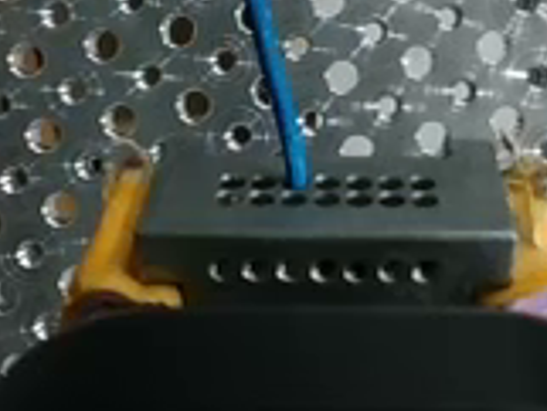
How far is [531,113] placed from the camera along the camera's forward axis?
0.897 ft

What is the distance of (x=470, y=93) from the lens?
272mm

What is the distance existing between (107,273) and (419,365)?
44 mm

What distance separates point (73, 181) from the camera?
27.9 centimetres

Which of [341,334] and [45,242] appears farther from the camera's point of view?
[45,242]

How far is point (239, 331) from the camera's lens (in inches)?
3.39

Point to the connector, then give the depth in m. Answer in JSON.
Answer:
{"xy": [321, 229], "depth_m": 0.112}

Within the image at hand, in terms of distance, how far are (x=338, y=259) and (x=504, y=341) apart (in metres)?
0.03

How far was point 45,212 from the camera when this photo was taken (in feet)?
0.92

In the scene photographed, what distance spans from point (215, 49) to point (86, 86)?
0.118ft

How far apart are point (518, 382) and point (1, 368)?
0.762 ft

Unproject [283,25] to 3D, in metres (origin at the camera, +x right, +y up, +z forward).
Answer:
(0.003, 0.048, 0.270)

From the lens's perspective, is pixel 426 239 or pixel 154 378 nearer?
pixel 154 378

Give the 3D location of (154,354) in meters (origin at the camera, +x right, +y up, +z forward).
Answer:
(-0.010, -0.012, 0.084)

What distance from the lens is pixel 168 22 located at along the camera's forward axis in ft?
0.89

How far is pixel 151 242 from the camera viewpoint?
114 millimetres

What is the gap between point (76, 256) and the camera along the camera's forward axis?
0.28 metres

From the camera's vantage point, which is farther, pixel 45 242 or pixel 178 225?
pixel 45 242
